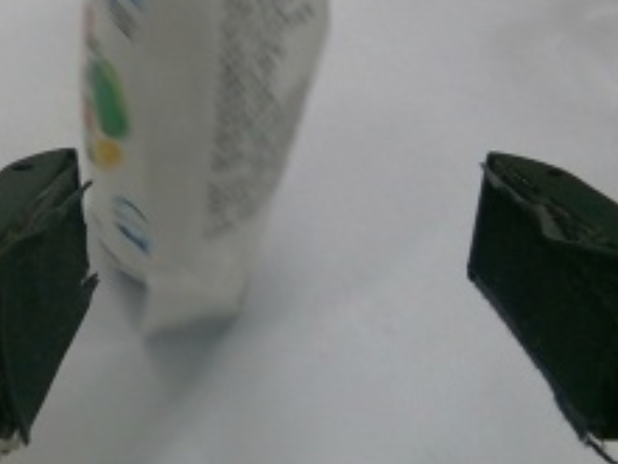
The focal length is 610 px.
Going straight from the surface at <244, 255> to the pouch at <208, 82> covers 0.065 metres.
Comparing how far the surface at <171, 132> and the surface at <515, 188> are from the camera, the nearer is the surface at <515, 188>.
The range from the camera to the pouch at <208, 82> is 0.111 metres.
The depth at the surface at <412, 116> is 0.272 metres.
